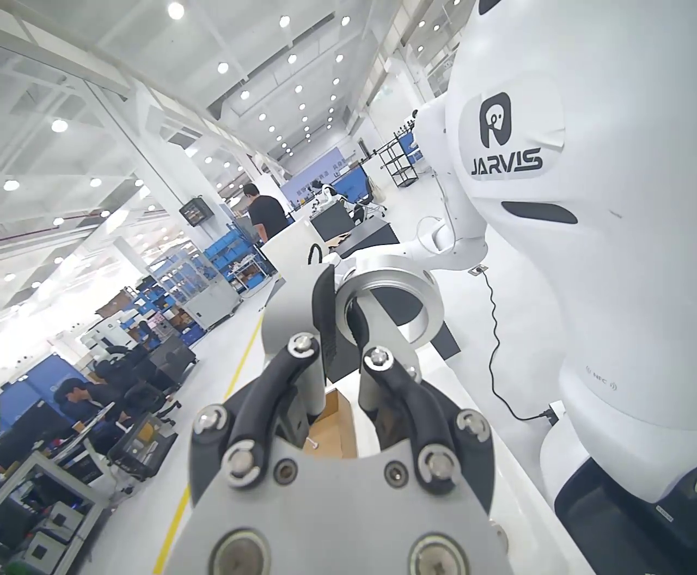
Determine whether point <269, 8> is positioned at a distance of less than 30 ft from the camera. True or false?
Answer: True.
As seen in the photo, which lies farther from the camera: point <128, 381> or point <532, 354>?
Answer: Point <128, 381>.
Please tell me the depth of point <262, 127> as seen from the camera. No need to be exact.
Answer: About 22 ft.
